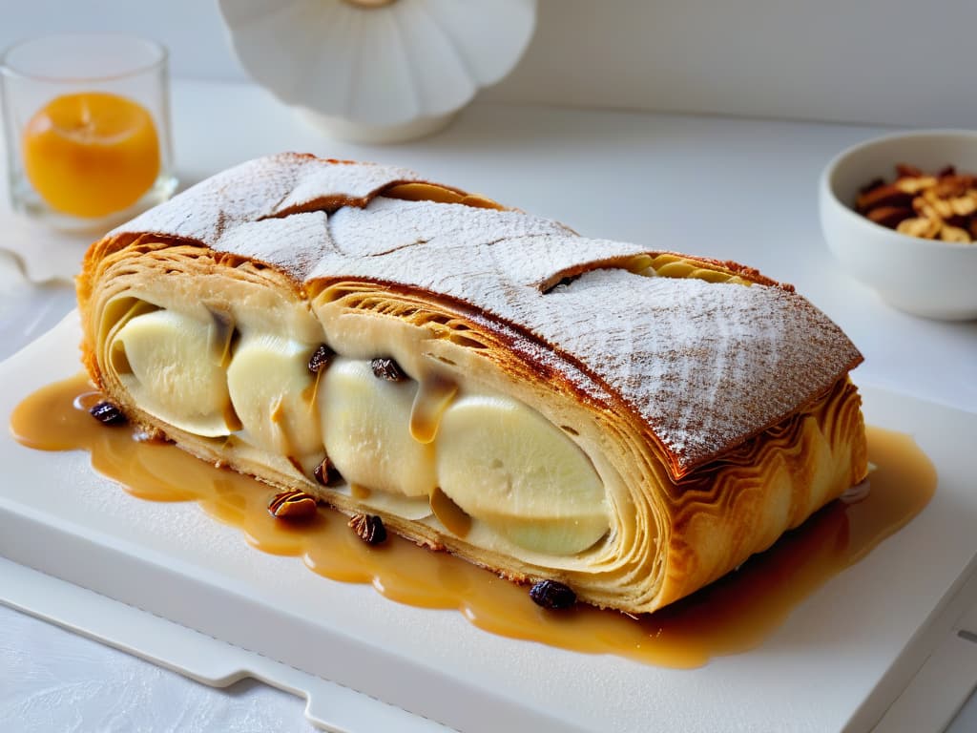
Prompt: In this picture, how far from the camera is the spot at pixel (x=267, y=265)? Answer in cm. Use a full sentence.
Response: The image puts the spot at pixel (x=267, y=265) at a depth of 62.4 cm.

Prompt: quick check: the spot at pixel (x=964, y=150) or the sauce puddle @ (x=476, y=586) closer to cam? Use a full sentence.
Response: Of the sauce puddle @ (x=476, y=586) and the spot at pixel (x=964, y=150), the one nearer the lens is the sauce puddle @ (x=476, y=586).

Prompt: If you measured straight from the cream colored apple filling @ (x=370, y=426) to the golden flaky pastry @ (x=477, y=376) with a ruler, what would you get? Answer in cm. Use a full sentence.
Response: From the cream colored apple filling @ (x=370, y=426) to the golden flaky pastry @ (x=477, y=376) it is 4.4 cm.

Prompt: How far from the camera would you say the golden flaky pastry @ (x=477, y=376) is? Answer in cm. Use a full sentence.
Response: The z-distance from the camera to the golden flaky pastry @ (x=477, y=376) is 59.2 cm.

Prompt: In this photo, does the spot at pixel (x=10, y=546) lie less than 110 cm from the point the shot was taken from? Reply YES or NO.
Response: YES

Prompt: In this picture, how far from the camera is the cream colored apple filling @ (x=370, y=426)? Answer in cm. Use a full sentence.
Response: Looking through the camera, the cream colored apple filling @ (x=370, y=426) is about 61.8 cm away.

